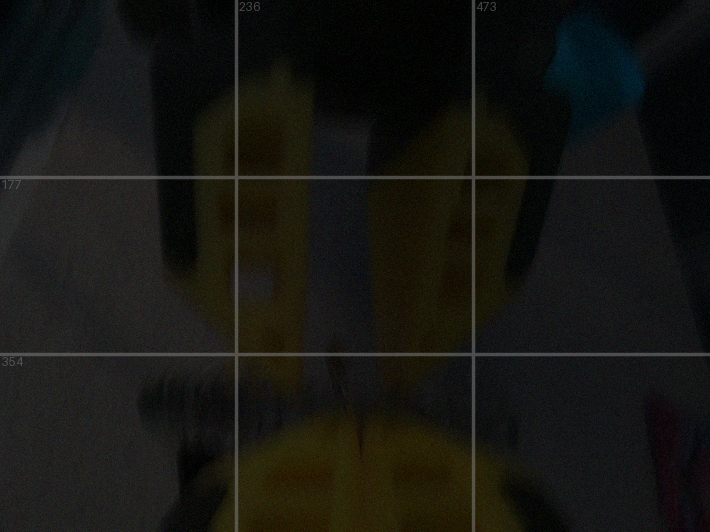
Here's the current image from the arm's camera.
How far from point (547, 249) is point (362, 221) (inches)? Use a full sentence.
The straight-line distance between point (362, 221) and point (547, 249) is 8.7 inches.
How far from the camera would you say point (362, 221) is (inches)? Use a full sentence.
Seen from the camera, point (362, 221) lies at a depth of 14.6 inches.
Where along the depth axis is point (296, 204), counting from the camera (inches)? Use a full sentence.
In this image, the depth of point (296, 204) is roughly 3.1 inches.
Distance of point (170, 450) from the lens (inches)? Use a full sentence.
The picture puts point (170, 450) at a depth of 9.8 inches.
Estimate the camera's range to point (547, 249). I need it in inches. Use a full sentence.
The depth at point (547, 249) is 18.3 inches.
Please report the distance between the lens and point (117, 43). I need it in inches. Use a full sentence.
From the viewpoint of this photo, point (117, 43) is 13.0 inches away.
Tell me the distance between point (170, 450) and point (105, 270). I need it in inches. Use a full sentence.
distance from point (170, 450) to point (105, 270) is roughly 4.6 inches
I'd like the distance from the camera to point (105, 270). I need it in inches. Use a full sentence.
Point (105, 270) appears at a camera distance of 10.6 inches.
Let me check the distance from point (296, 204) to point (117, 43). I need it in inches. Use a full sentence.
The 3D distance between point (296, 204) and point (117, 43) comes to 13.6 inches.
